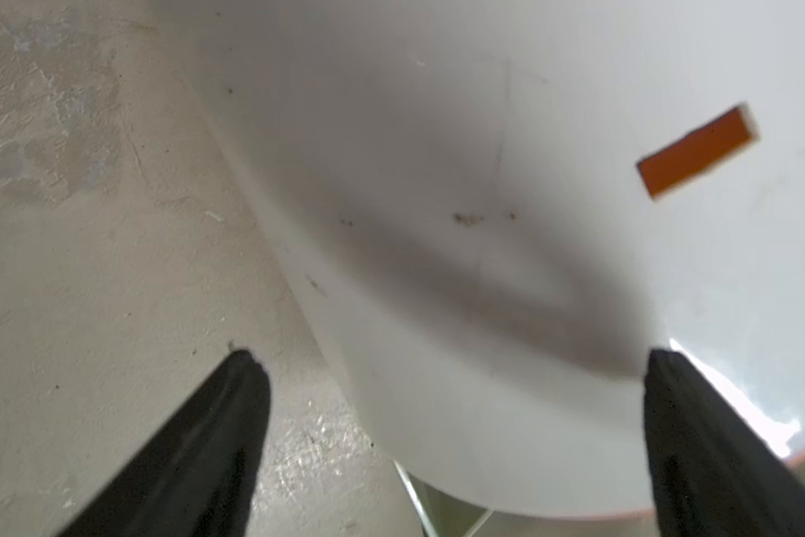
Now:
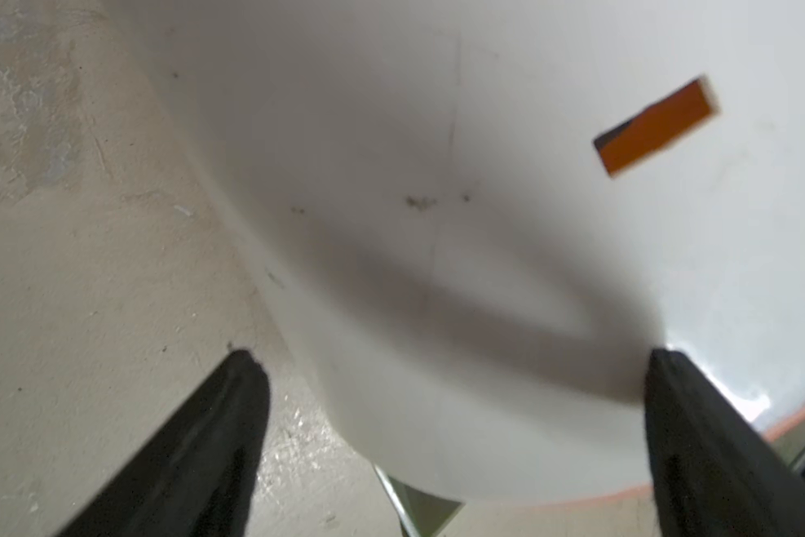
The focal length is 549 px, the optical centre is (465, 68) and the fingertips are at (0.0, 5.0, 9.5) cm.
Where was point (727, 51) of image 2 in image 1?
[763, 74]
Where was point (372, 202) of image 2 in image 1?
[420, 216]
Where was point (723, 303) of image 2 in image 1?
[759, 325]
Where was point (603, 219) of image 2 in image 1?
[644, 240]
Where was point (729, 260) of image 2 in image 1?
[767, 281]
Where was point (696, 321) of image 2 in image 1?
[732, 342]
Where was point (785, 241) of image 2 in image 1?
out of view
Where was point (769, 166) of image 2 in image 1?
out of view
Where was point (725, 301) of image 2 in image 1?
[761, 324]
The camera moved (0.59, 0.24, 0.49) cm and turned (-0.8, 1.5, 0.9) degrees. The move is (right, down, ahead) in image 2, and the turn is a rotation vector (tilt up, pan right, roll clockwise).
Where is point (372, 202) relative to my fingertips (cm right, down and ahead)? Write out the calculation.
In image 1: (420, 216)
Lens distortion: small
With the camera's turn undone = (420, 216) rotated by (0.8, -1.5, -0.9) degrees = (408, 209)
Shift in x = 408 - 372 = 36 px
Pixels from centre = 408 - 465 = -57 px
Depth = (focal length * move right - pixels from centre * move ahead) / shift = (549 * 0.59 - (-57) * 0.49) / 36 = (323.91 - (-27.93)) / 36 = 351.84 / 36 = 9.8 cm
Right of the camera ~ -1.6 cm
Down from the camera ~ 2.2 cm
Offset = (right, down, depth) - fingertips = (-1.6, 2.2, 9.8) - (0.0, 5.0, 9.5) = (-1.6, -2.8, 0.3) cm
Between the fingers? no
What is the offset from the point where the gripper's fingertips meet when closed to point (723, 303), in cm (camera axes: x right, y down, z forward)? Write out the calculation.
In image 1: (759, 325)
Lens distortion: small
With the camera's turn undone = (759, 325) rotated by (0.8, -1.5, -0.9) degrees = (743, 308)
Shift in x = 743 - 723 = 20 px
Pixels from centre = 743 - 465 = 278 px
Depth = (focal length * move right - pixels from centre * move ahead) / shift = (549 * 0.59 - 278 * 0.49) / 20 = (323.91 - 136.22) / 20 = 187.69 / 20 = 9.4 cm
Right of the camera ~ 4.4 cm
Down from the camera ~ 3.8 cm
Offset = (right, down, depth) - fingertips = (4.4, 3.8, 9.4) - (0.0, 5.0, 9.5) = (4.4, -1.2, -0.1) cm
Between the fingers? maybe
